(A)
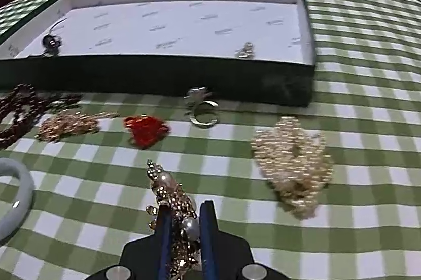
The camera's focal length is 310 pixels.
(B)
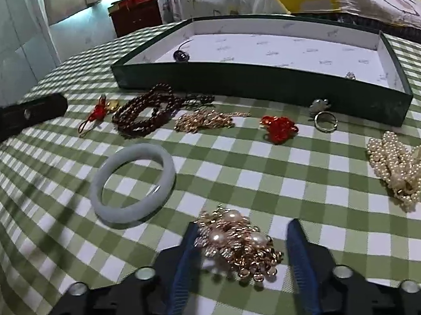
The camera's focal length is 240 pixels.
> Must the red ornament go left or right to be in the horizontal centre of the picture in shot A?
Right.
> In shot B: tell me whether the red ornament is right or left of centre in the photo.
Right.
